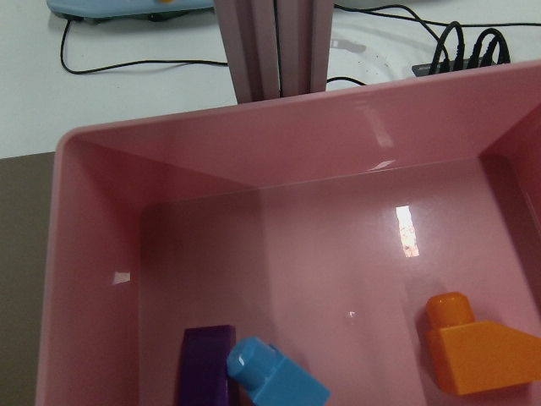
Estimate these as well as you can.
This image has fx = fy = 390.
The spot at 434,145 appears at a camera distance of 12 in.
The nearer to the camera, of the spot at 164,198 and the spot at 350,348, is the spot at 350,348.
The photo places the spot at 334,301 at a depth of 11 in.
